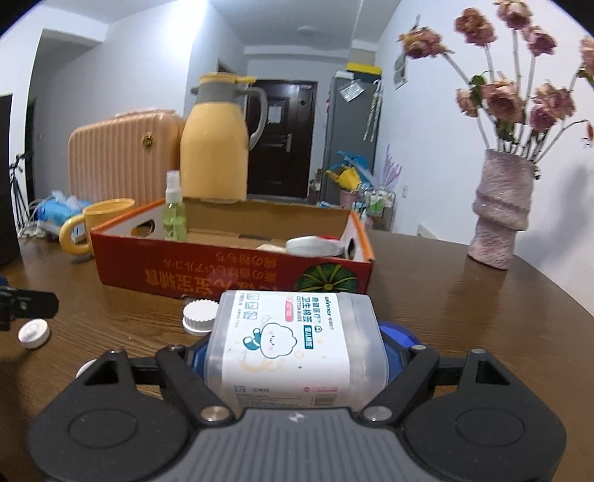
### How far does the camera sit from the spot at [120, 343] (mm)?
208

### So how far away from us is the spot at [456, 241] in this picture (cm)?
103.6

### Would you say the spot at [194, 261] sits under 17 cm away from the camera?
nope

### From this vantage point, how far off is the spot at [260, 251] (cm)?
24.7

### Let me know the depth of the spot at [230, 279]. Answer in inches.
10.4

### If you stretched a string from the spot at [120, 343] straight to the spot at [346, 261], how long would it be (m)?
0.222

